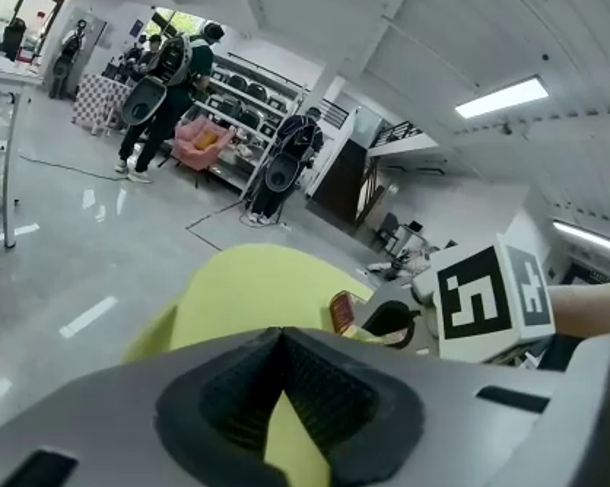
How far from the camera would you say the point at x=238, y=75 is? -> Around 2.64 metres
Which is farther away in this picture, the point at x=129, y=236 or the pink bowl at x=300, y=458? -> Not visible
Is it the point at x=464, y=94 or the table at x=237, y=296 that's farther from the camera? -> The point at x=464, y=94
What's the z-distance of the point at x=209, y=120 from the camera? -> Around 2.67 metres
